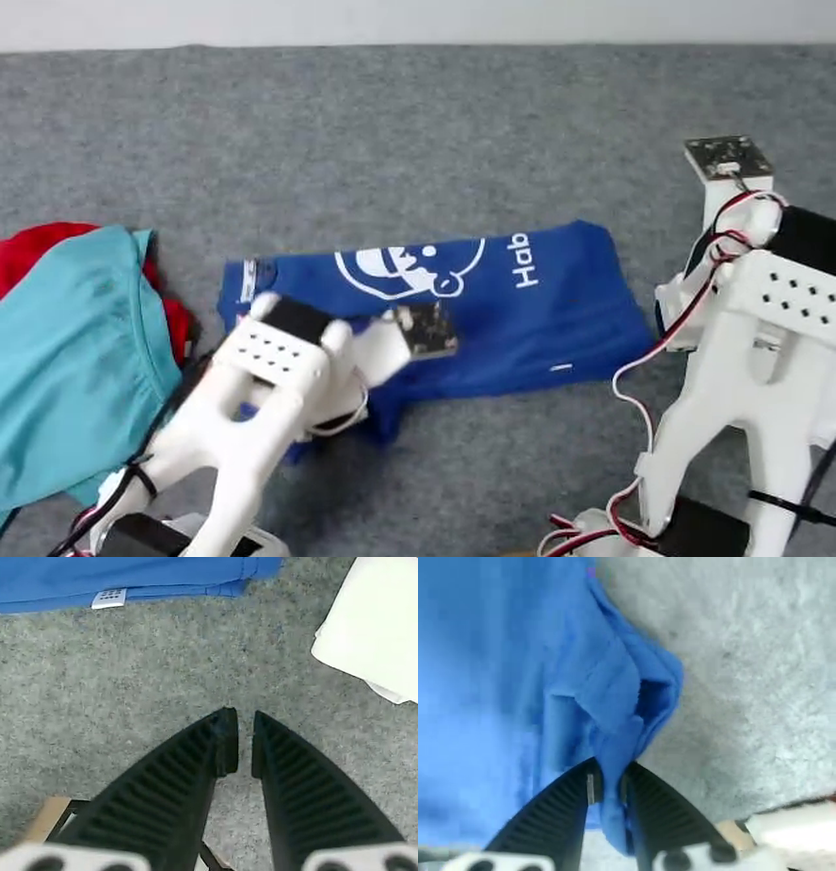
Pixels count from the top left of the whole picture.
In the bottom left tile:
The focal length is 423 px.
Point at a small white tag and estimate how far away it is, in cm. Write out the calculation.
Location: (109, 597)
Edges: (92, 601), (126, 597)
Size in the image = sqrt((126 - 92)**2 + (601 - 597)**2) = 34 px
True size ~ 1.8 cm
Distance = focal length * true size / size in the image = 423 * 1.8 / 34 = 22.4 cm
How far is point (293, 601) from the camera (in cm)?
22.6
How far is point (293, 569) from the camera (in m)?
0.22
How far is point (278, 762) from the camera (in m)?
0.11
